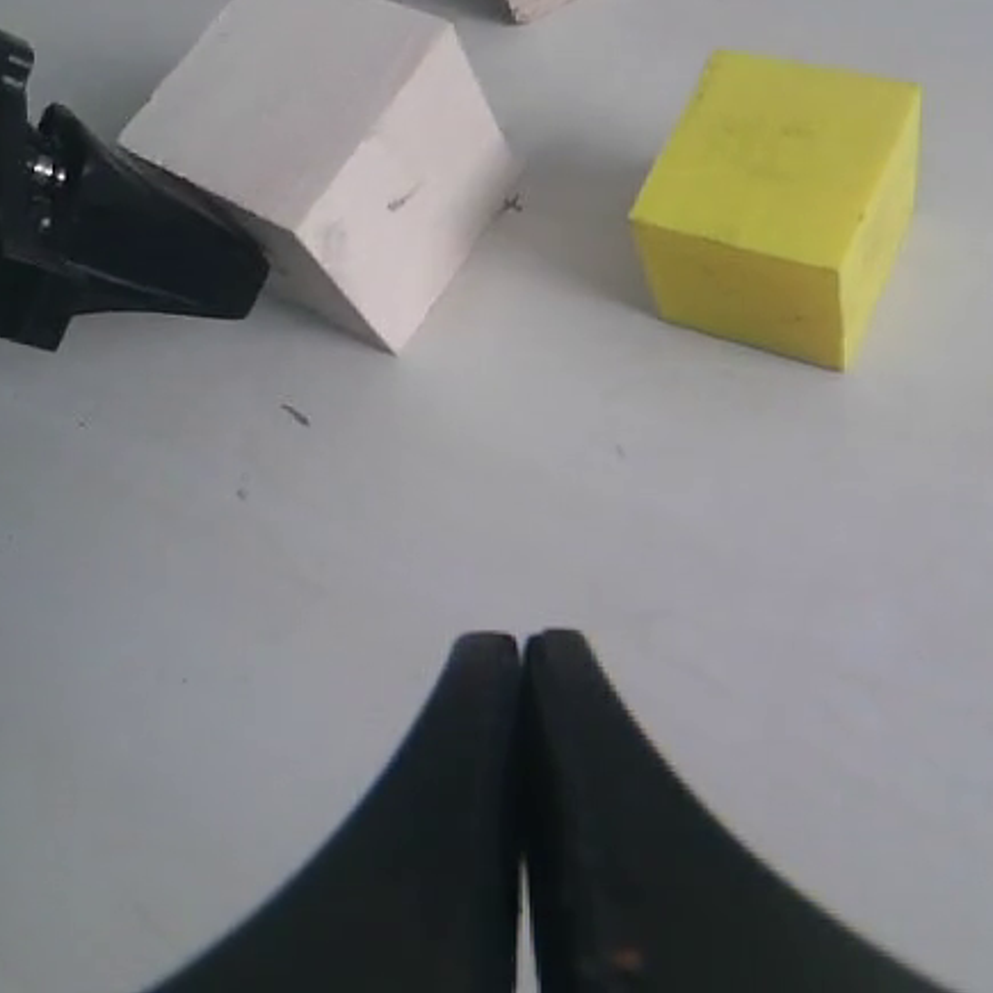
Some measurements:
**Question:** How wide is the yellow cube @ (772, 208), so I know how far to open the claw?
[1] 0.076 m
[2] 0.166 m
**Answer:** 1

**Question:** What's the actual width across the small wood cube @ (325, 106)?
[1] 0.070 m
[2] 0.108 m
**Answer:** 2

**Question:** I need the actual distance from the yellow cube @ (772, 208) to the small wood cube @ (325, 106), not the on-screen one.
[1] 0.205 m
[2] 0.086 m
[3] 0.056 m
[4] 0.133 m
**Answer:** 4

